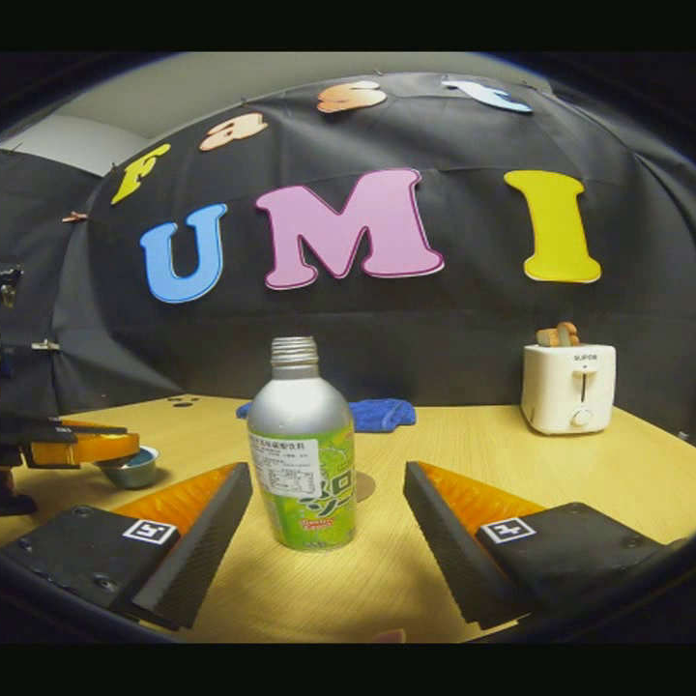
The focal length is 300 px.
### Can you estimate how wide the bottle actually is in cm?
6.0

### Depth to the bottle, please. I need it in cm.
15.3

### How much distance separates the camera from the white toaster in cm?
28.5

